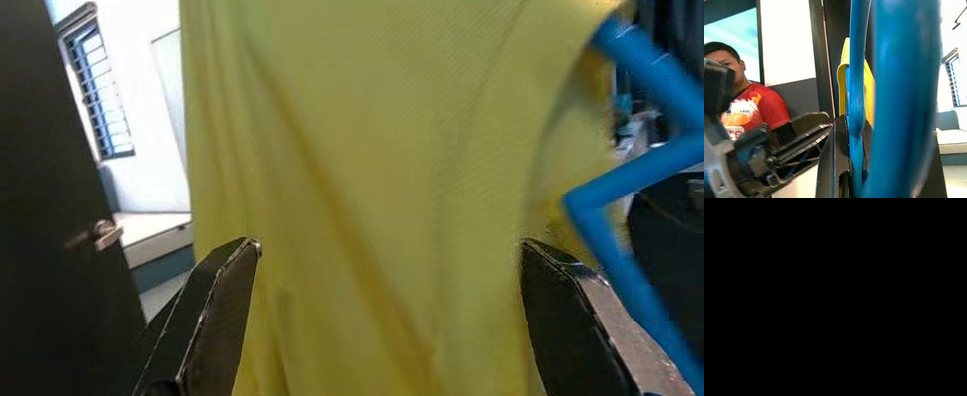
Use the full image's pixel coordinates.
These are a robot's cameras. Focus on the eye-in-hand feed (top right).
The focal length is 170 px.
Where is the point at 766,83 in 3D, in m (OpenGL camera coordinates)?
(-0.406, 0.079, -0.988)

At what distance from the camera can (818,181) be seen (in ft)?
0.21

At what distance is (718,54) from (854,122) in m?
0.98

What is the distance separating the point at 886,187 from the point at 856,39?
0.06m

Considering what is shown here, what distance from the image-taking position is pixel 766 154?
12.2 centimetres

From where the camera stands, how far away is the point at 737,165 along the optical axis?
0.398ft

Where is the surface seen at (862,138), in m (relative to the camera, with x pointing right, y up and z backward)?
(0.012, -0.018, -0.071)

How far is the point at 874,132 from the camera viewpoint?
0.204 feet

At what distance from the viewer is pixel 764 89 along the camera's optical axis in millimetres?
878

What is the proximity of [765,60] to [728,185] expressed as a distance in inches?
39.09

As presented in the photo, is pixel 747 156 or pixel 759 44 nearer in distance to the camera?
pixel 747 156

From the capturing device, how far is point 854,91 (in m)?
0.07

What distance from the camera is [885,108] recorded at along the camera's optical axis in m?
0.06

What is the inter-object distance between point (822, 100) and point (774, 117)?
25.7 cm

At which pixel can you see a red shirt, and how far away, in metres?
(741,109), 0.820 metres

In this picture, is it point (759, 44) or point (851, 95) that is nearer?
point (851, 95)

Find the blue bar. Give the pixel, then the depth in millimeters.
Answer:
[856, 103], 70 millimeters

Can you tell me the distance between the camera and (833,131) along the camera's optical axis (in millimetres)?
82

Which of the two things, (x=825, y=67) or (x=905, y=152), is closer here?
(x=905, y=152)
